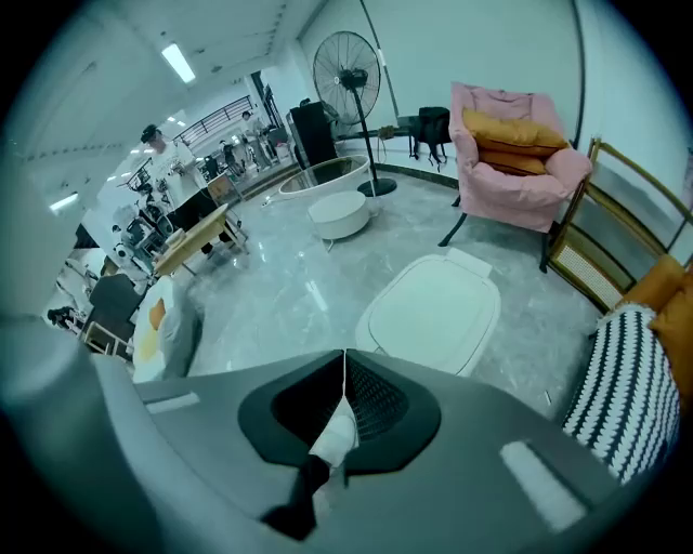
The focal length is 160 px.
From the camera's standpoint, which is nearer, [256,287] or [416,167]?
[256,287]

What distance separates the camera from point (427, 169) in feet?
4.56

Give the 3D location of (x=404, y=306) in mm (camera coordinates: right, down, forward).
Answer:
(110, 70, 294)

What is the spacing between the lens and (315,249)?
3.878 ft

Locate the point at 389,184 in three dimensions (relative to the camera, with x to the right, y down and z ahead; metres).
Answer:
(0.441, -0.884, 1.540)

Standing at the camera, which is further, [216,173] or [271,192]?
[216,173]

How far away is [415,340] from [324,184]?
775 mm

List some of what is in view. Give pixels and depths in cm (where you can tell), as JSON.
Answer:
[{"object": "pink armchair", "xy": [507, 197]}, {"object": "tall fan", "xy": [348, 75]}, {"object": "low wooden rack", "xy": [607, 243]}, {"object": "round white basket", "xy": [329, 206], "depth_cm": 115.7}]

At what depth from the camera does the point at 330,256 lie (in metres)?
1.08

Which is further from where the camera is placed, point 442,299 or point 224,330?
point 224,330

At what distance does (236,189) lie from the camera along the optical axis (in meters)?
3.19

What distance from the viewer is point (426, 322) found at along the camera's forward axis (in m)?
0.26

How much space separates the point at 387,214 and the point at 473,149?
79.6cm

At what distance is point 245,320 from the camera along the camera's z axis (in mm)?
912

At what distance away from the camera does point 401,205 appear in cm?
128.6

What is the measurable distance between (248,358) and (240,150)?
17.037 feet

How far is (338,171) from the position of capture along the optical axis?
99.6cm

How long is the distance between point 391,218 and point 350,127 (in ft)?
7.76
